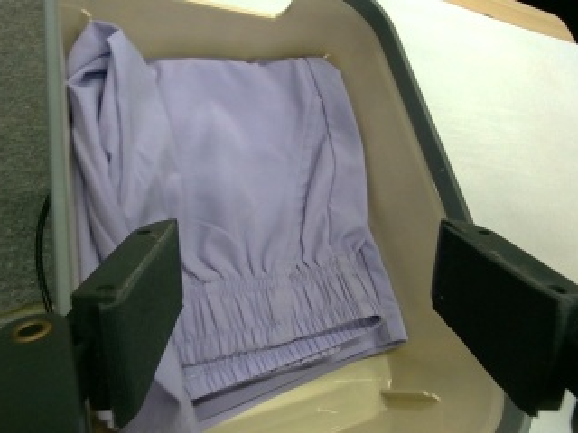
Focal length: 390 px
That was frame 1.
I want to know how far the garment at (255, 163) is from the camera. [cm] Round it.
25 cm
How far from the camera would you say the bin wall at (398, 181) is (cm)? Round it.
25 cm
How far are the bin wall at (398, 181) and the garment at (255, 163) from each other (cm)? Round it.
9 cm
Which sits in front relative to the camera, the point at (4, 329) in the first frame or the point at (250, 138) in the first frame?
the point at (4, 329) in the first frame
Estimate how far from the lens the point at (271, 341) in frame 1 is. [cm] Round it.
20 cm
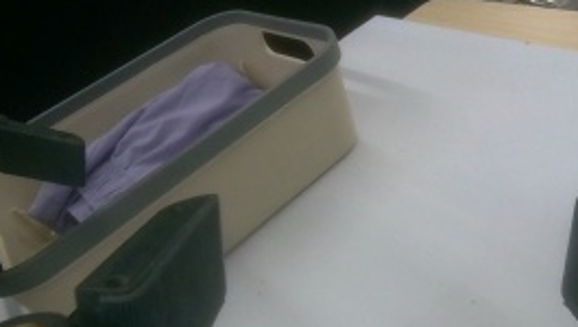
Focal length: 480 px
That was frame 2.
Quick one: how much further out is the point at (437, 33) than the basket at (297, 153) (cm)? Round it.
13 cm
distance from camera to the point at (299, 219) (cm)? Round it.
34 cm
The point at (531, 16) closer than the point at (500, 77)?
no
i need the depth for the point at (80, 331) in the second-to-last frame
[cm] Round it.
7 cm
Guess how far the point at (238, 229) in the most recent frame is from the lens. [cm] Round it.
33 cm
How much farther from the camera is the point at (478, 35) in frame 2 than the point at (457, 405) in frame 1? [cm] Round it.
23 cm
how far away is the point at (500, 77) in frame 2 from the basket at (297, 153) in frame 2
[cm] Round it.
18 cm
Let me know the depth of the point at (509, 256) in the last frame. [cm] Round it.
25 cm
